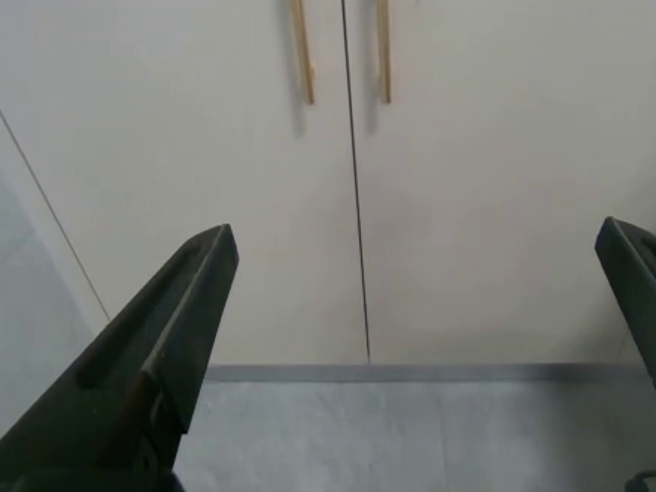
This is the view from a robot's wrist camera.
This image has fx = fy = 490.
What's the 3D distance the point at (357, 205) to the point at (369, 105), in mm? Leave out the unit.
129

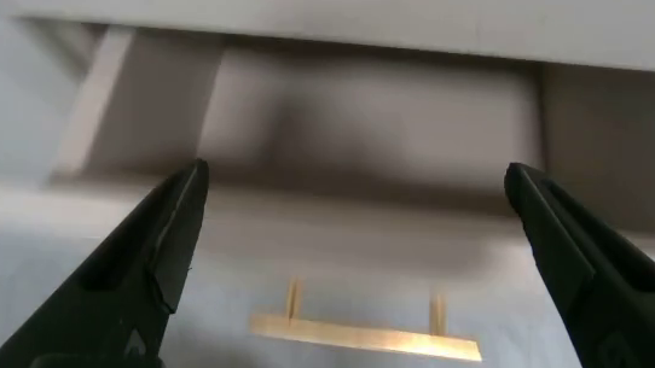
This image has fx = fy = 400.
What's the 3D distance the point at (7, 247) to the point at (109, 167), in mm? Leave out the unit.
665

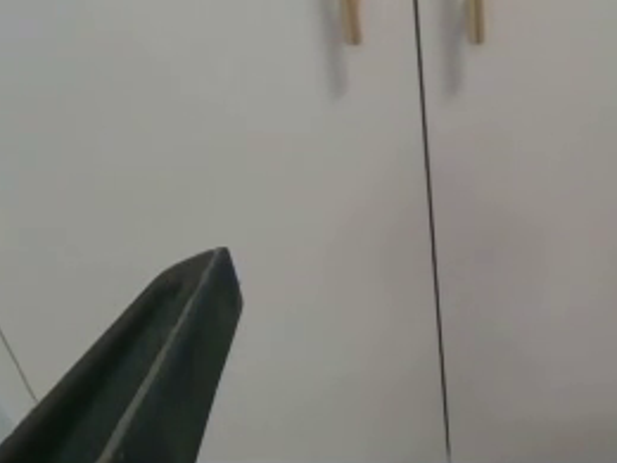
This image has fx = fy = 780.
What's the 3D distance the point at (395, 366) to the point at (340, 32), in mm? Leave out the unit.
305

